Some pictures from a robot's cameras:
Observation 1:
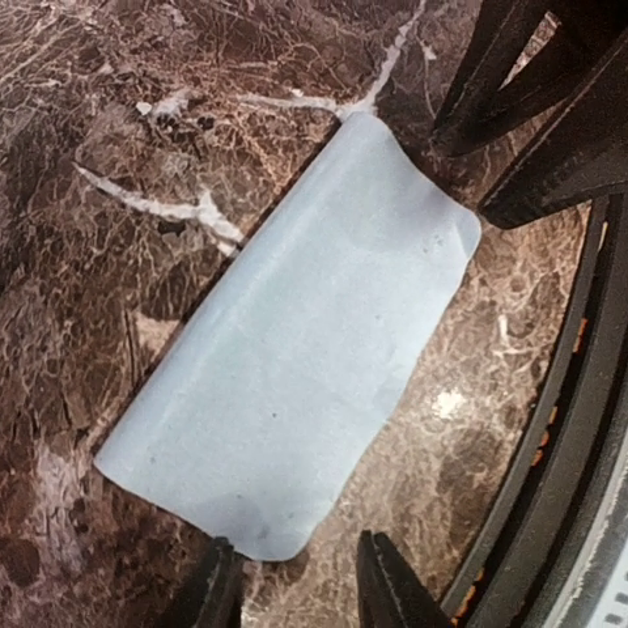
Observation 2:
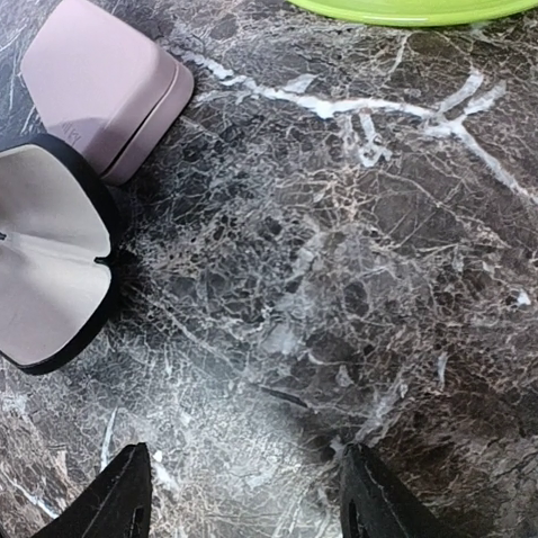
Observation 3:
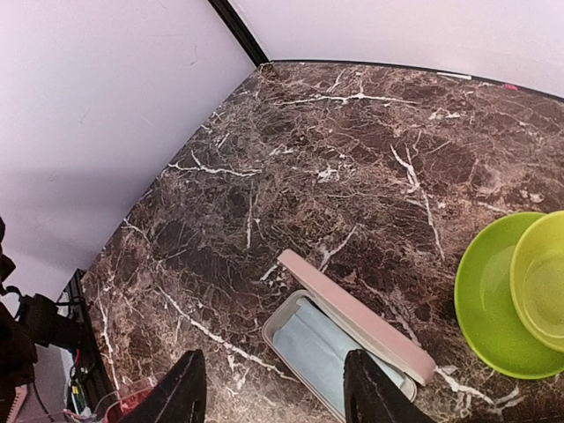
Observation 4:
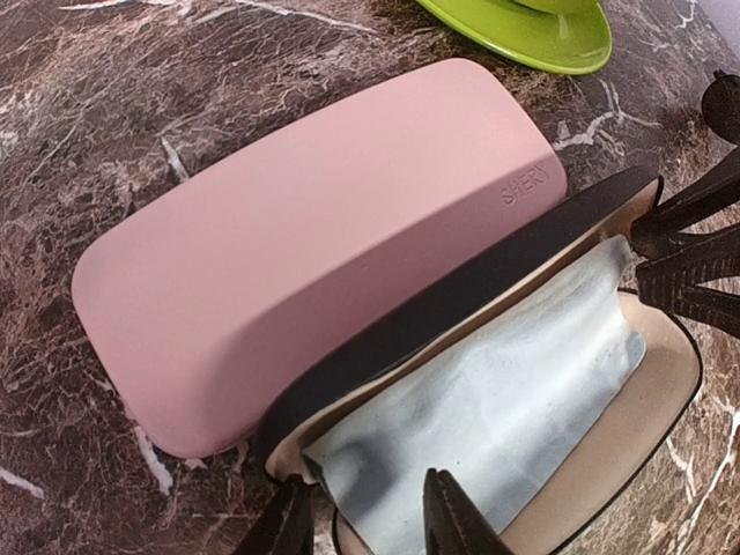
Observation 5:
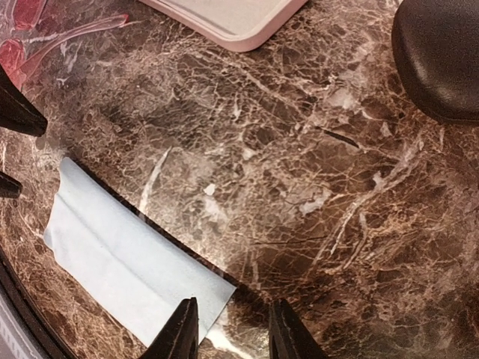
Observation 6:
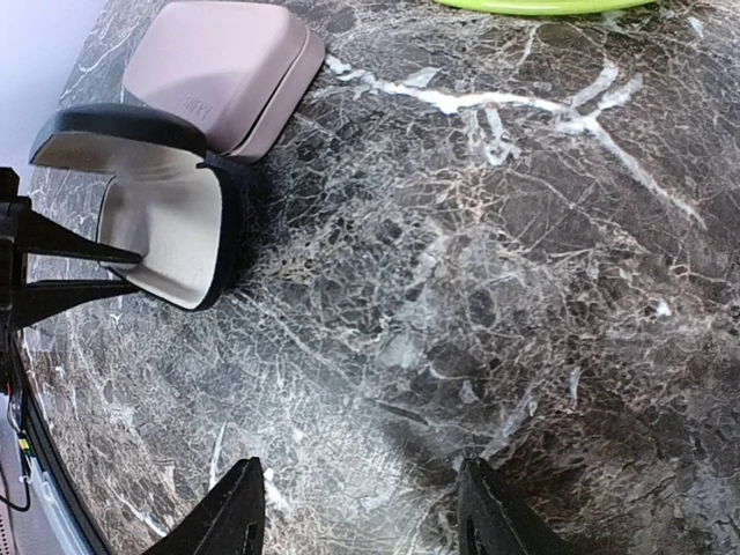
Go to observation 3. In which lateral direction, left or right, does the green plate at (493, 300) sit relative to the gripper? right
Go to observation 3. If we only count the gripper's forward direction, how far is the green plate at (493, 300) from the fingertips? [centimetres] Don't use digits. ten centimetres
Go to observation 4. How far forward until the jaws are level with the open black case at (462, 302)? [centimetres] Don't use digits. one centimetre
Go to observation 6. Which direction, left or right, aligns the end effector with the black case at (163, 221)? left
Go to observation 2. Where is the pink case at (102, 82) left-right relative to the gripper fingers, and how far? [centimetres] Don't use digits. six centimetres to the left
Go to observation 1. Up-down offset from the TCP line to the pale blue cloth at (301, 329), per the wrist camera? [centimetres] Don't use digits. three centimetres up
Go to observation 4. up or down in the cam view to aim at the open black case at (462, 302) up
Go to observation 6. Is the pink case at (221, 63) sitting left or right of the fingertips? left
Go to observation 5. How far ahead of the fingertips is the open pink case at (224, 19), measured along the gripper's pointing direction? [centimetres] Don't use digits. nine centimetres
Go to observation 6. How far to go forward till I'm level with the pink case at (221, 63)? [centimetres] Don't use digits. eleven centimetres
